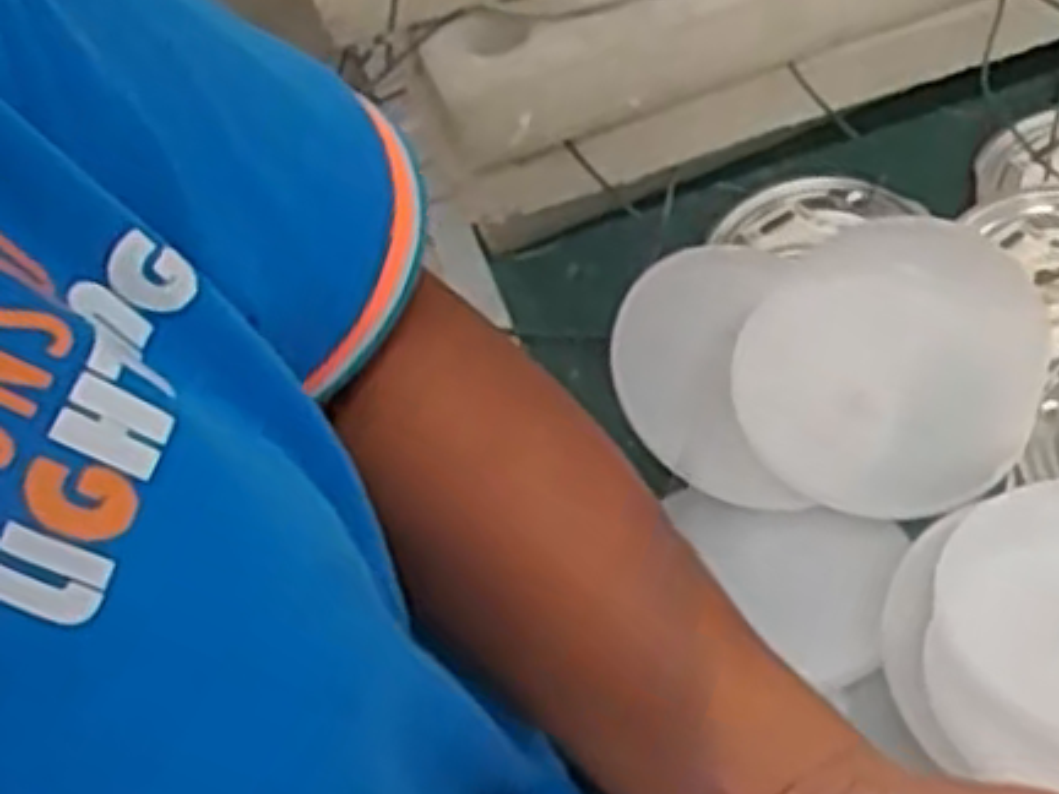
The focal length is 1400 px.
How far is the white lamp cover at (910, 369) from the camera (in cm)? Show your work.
Opposite edges: (730, 369), (1047, 369)
True size ≈ 12.2 cm
Size in pixels = 1047 - 730 = 317 px
Depth = focal length · true size / size in pixels = 1400 · 12.2 / 317 = 53.9 cm
